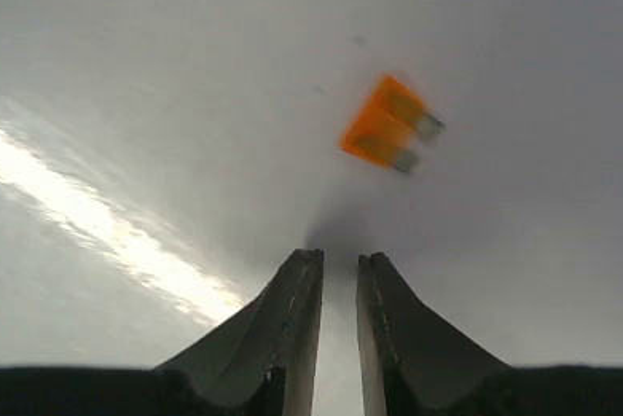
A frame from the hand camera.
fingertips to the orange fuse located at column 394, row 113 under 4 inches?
Yes.
